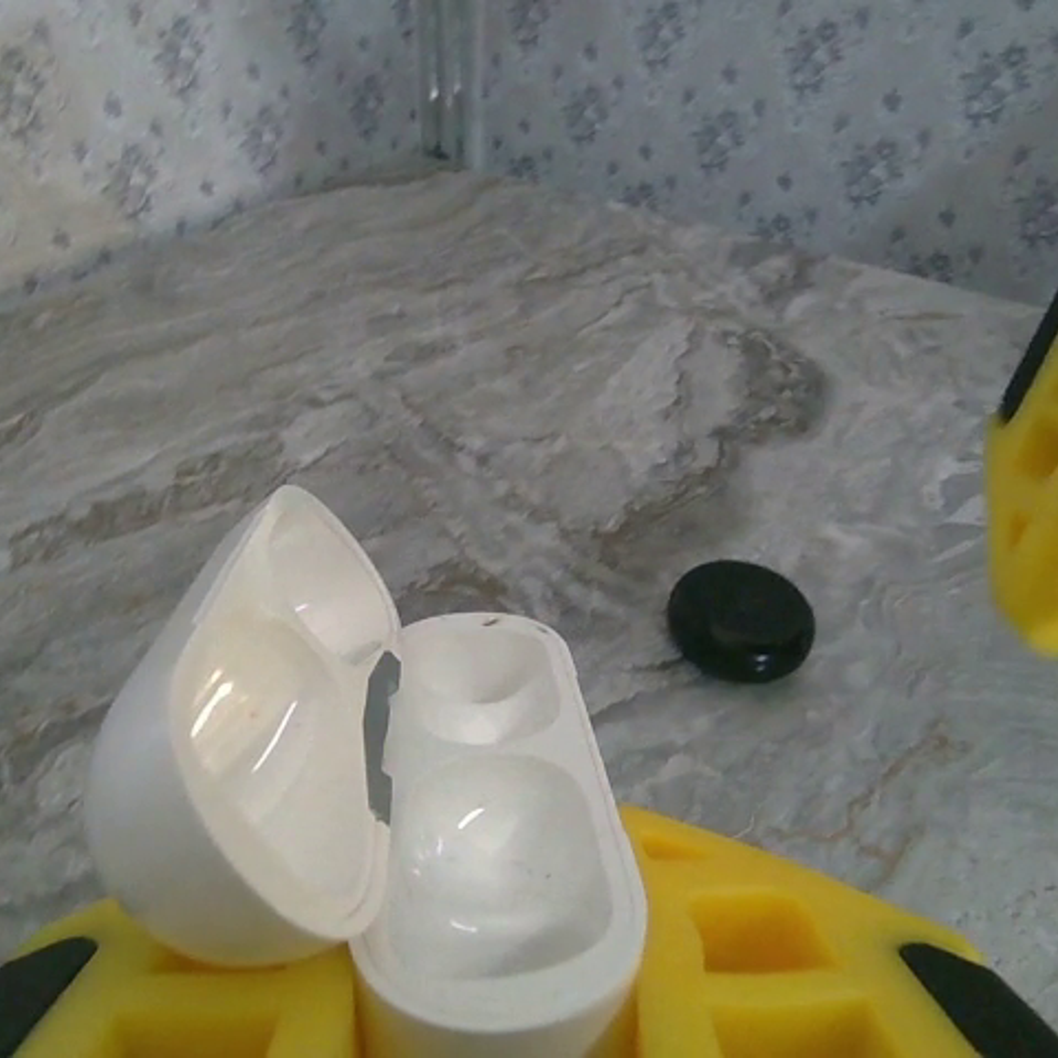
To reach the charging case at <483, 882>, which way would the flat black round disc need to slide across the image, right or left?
left
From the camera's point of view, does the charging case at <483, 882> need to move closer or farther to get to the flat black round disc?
farther
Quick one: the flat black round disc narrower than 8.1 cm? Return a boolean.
true
